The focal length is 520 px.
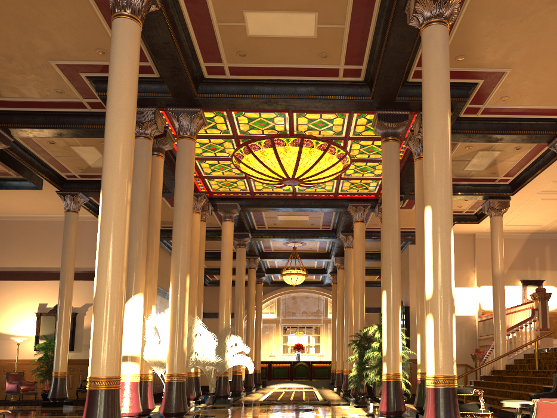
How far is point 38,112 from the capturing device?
37.7 feet

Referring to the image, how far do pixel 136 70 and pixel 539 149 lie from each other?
9.64 m

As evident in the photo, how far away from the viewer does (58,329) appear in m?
14.2

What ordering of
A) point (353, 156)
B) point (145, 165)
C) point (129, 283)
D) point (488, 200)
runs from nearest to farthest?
point (129, 283) < point (145, 165) < point (353, 156) < point (488, 200)

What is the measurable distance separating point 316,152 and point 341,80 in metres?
2.59

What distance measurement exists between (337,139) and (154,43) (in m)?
4.84

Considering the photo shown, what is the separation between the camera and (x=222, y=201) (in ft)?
51.7

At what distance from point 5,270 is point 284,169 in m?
11.5

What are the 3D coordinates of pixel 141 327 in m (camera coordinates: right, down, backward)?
(-2.48, 2.16, -9.49)

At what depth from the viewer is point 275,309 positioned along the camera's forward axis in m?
30.9

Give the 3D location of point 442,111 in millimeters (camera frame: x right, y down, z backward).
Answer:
(2016, -1200, -6591)

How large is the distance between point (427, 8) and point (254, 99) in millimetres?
3903

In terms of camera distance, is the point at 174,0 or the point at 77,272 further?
the point at 77,272

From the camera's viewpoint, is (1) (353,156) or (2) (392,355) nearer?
(2) (392,355)

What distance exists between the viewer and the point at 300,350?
90.4ft

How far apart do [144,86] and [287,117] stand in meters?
2.87

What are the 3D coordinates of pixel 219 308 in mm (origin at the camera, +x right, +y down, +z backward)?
(-1680, 2888, -15039)

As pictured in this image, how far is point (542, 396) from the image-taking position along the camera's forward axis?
6909mm

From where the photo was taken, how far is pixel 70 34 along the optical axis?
903 centimetres

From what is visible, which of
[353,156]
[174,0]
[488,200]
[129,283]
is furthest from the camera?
[488,200]

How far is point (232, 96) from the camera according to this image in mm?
10096

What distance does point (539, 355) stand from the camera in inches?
504

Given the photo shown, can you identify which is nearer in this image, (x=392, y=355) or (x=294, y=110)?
(x=392, y=355)
